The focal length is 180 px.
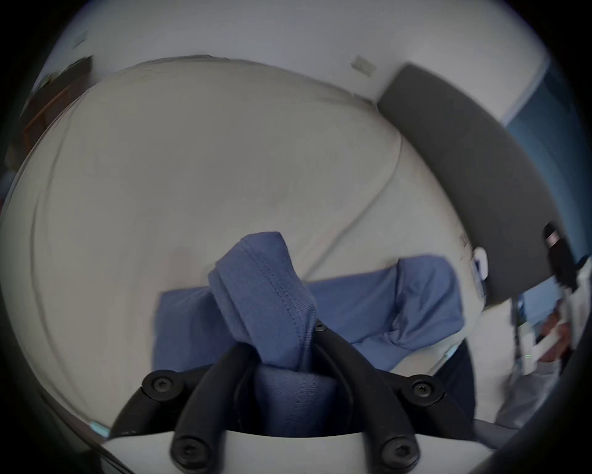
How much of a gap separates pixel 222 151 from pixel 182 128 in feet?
0.387

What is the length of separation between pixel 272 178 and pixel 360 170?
0.223m

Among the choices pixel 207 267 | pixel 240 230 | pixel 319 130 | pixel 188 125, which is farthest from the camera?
pixel 319 130

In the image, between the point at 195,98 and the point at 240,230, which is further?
the point at 195,98

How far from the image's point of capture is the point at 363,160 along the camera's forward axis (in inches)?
15.94

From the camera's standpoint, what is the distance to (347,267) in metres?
0.235

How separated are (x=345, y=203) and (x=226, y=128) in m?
0.275

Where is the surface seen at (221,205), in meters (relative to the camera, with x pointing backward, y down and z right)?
(-0.211, -0.042, -0.096)

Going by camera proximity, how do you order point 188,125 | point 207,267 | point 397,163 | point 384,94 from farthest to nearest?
point 384,94 → point 397,163 → point 188,125 → point 207,267

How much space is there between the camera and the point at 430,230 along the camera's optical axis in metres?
0.384

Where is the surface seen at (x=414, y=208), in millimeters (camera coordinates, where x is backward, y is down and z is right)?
(-395, -78, 314)

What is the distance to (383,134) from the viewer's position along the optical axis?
2.062 feet

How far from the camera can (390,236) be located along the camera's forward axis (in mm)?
301

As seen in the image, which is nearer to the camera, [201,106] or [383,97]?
[201,106]

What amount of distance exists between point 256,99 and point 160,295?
1.691 ft

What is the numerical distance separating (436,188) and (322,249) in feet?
2.330

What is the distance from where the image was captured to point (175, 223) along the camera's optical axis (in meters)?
0.178

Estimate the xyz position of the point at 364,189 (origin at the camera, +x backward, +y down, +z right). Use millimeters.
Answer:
(-339, -102, 142)

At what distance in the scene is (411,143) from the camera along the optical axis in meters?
0.793

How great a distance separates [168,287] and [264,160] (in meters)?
0.238

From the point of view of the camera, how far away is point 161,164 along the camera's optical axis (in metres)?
0.202

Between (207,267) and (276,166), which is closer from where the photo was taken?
(207,267)

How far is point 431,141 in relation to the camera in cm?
66.6
